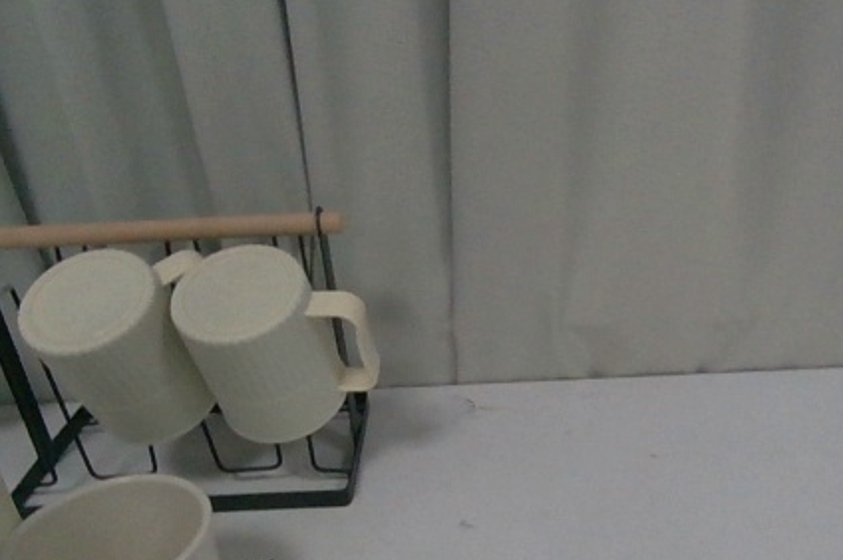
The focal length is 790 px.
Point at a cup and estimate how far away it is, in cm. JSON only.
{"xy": [251, 318], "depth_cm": 42.7}
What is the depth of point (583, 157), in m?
0.536
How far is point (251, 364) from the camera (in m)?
0.435
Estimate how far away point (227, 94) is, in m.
0.498
